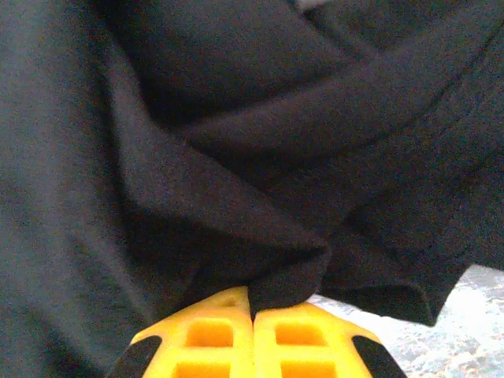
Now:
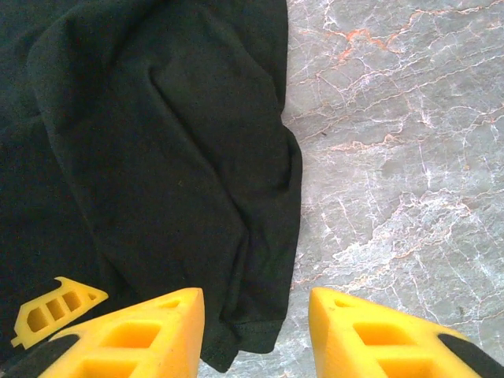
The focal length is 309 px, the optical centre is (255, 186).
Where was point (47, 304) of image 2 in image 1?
moved
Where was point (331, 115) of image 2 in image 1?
out of view
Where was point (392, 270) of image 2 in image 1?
out of view
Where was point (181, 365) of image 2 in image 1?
on the gripper
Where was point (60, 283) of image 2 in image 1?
moved
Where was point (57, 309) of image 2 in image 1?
moved
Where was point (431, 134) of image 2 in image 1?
out of view
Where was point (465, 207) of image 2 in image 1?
out of view
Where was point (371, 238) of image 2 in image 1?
out of view
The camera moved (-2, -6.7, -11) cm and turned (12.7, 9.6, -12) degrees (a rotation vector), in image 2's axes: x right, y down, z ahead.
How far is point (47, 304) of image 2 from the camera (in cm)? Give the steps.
In image 1: it moved, so can't triangulate
Depth by eye: about 16.5 cm
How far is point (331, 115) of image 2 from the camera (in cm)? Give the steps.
In image 1: out of view, so can't triangulate
Depth by eye: about 22.4 cm
